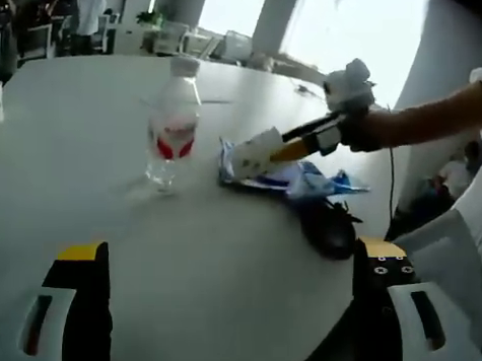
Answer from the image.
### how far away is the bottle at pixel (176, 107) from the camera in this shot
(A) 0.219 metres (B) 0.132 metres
(A)

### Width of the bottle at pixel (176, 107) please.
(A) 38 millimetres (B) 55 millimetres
(B)

